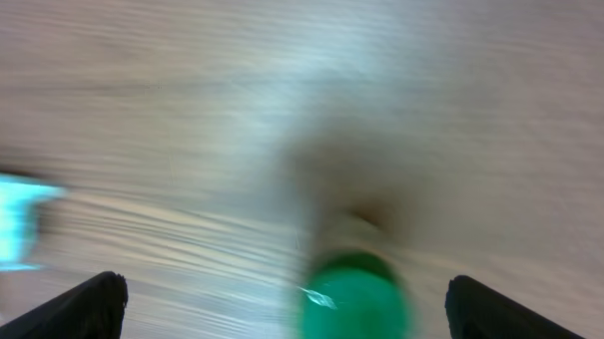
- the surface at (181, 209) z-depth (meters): 0.260
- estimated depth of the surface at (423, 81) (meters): 0.222
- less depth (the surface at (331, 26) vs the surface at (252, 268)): surface at (331, 26)
